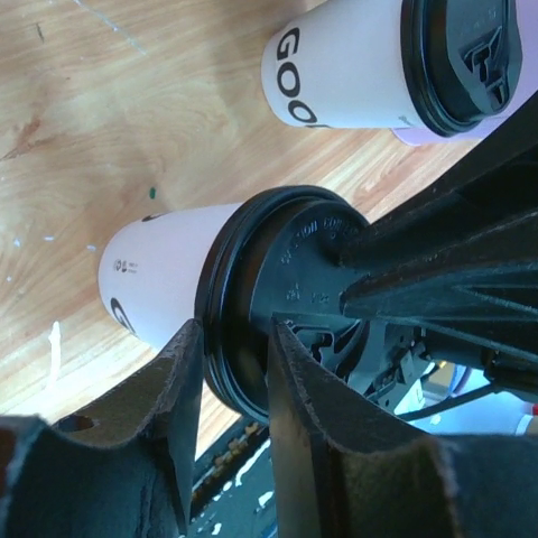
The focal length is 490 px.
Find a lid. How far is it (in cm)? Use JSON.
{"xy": [460, 33], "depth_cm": 21.2}
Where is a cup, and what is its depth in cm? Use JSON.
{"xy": [364, 67], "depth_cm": 23.2}
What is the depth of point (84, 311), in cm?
23.8
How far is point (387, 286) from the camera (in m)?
0.147
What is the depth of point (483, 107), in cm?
22.3
